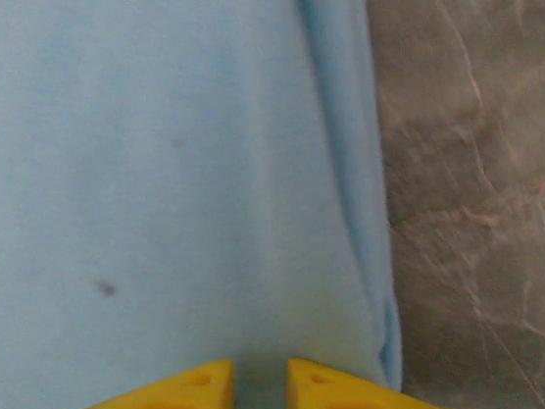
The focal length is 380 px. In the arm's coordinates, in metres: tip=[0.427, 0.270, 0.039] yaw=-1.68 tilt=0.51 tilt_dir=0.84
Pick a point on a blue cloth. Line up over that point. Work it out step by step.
Blue cloth: pixel (164, 193)
Where the gripper would land: (291, 342)
Error right in the image ~ -0.040 m
Error up in the image ~ 0.043 m
Image right, in the arm's axes = (cos(yaw), sin(yaw)) = (cos(-1.68), sin(-1.68)) = (-0.109, -0.994)
Image up, in the arm's axes = (-sin(yaw), cos(yaw)) = (0.994, -0.109)
Move = error right * image right + error up * image up = -0.040 * (-0.109, -0.994) + 0.043 * (0.994, -0.109) = (0.047, 0.035) m
New position = tip + move = (0.427, 0.270) + (0.047, 0.035) = (0.474, 0.305) m
Distance to move = sqrt(0.047**2 + 0.035**2) = 0.059 m
Lined up before the move (within 0.02 m)? 0.059 >= 0.02, so no
